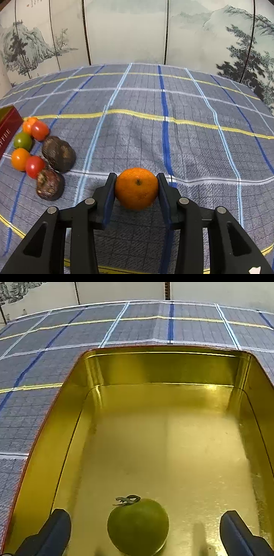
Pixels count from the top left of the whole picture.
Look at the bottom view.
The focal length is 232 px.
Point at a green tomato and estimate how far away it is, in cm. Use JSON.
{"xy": [138, 528], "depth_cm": 12.4}
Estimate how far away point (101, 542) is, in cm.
14.8
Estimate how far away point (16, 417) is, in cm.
23.7
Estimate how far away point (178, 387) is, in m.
0.24
